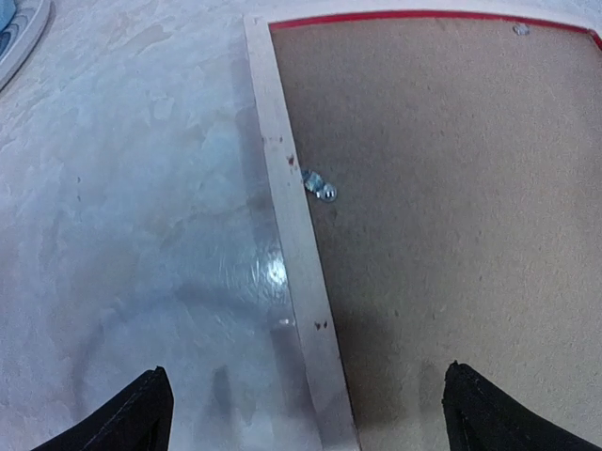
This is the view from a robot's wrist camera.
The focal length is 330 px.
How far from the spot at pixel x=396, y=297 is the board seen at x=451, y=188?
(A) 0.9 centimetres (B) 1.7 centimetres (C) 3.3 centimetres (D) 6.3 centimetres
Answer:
D
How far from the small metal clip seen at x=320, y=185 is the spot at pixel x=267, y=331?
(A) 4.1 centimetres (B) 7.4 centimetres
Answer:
B
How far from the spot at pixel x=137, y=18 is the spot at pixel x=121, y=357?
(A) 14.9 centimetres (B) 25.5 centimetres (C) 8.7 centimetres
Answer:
B
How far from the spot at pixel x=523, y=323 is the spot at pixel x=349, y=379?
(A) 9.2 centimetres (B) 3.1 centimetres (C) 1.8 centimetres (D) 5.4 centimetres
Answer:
A
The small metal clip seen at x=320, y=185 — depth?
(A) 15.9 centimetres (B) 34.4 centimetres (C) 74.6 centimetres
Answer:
A
